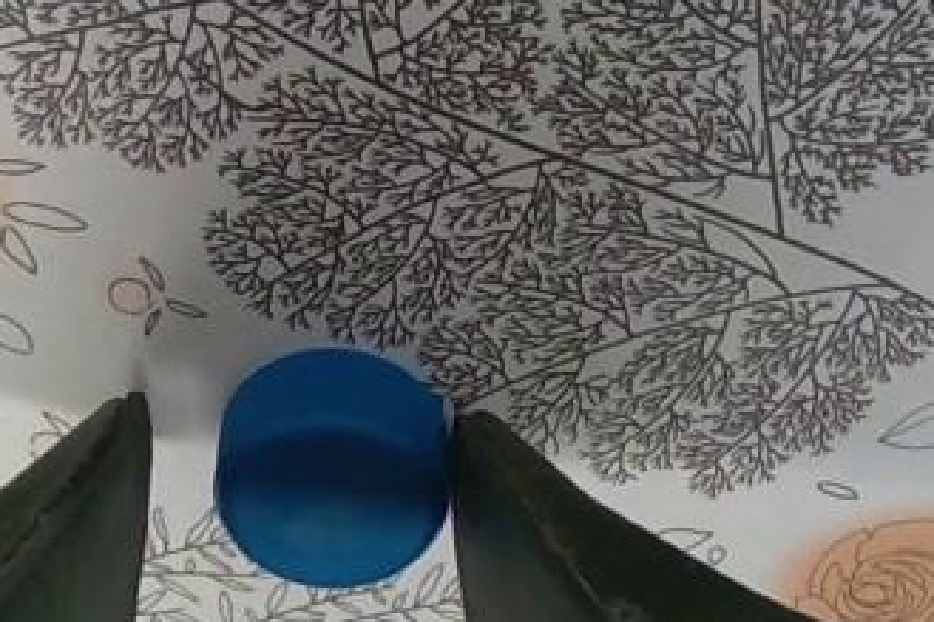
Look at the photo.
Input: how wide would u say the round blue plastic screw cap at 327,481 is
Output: about 2.9 cm
